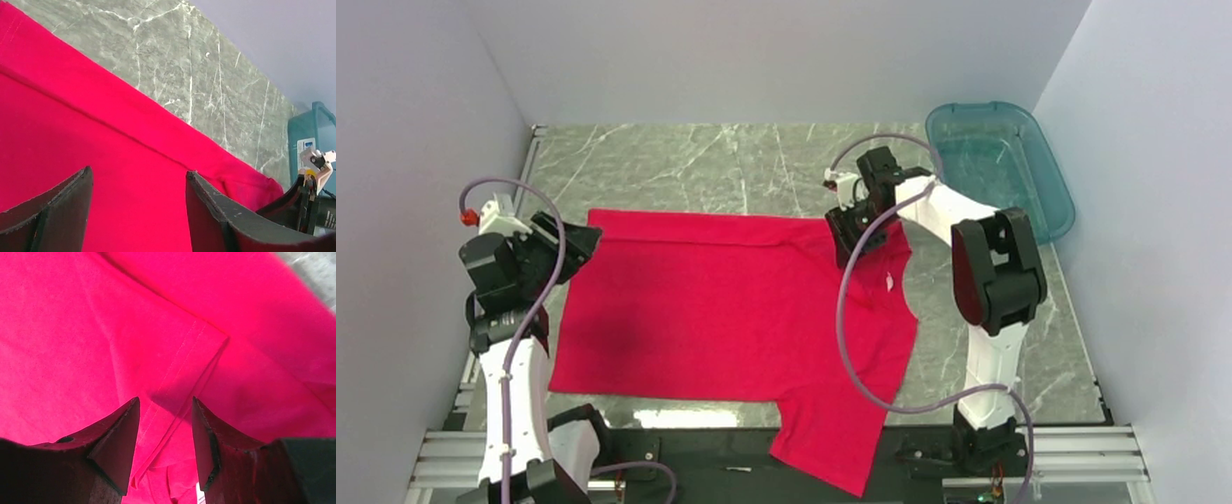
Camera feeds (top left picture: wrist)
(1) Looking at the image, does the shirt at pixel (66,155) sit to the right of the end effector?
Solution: no
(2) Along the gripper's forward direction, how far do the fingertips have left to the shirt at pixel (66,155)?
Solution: Estimated 111 mm.
